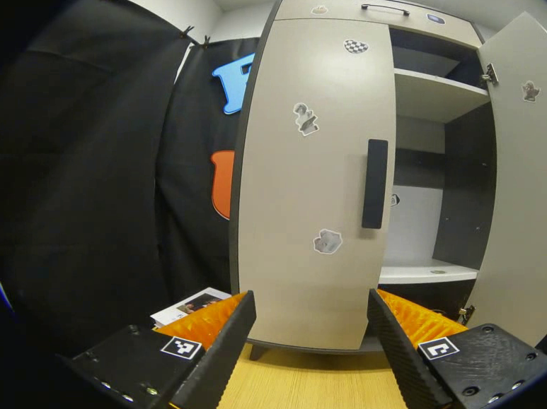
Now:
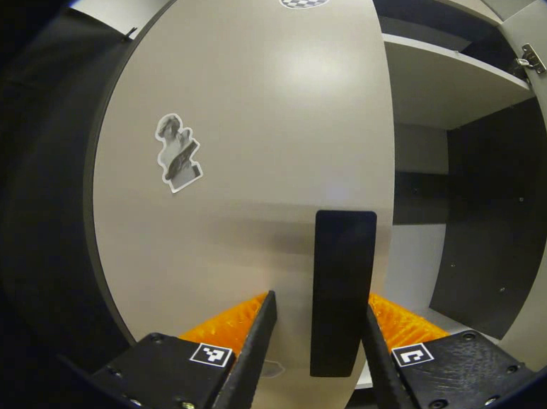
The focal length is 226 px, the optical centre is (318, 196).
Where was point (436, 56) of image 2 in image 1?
[428, 83]
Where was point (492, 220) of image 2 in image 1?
[471, 184]
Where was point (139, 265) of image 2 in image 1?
[278, 174]
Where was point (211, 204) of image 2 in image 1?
[325, 145]
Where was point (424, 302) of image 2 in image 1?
[429, 250]
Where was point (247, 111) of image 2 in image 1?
[341, 111]
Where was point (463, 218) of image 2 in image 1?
[452, 185]
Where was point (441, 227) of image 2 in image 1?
[439, 191]
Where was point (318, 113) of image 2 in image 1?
[368, 114]
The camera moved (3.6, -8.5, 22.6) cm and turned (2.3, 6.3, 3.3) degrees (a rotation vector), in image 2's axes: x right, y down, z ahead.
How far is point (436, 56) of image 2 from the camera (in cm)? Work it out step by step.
Same point in image 1: (428, 83)
Lens distortion: too large to triangulate
Estimated depth ~ 18.3 cm
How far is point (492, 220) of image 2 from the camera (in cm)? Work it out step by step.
Same point in image 1: (471, 184)
Lens distortion: too large to triangulate
Estimated depth ~ 30.8 cm
